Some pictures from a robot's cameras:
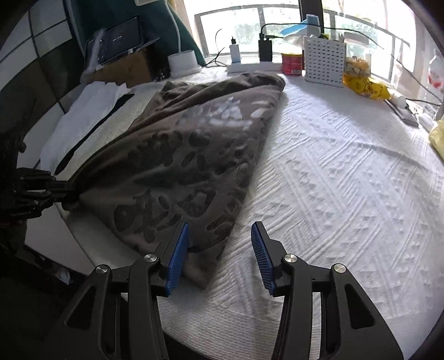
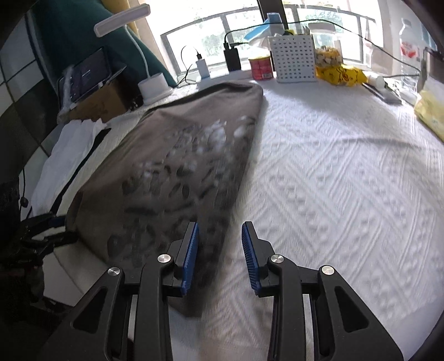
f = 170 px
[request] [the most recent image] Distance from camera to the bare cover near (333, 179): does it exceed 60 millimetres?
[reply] yes
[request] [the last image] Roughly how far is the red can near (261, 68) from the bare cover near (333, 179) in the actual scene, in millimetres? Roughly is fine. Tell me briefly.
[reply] Around 333 millimetres, point to point.
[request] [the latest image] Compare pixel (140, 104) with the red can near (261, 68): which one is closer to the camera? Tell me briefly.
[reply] The red can near (261, 68) is nearer the lens.
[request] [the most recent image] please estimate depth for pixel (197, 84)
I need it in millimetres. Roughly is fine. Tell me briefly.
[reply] Estimated at 411 millimetres.
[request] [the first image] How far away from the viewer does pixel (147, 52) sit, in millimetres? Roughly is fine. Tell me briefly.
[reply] Roughly 433 millimetres from the viewpoint.
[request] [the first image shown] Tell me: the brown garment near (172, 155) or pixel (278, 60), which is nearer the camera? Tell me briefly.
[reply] The brown garment near (172, 155).
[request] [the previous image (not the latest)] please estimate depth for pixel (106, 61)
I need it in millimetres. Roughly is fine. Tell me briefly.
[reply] Roughly 381 millimetres from the viewpoint.
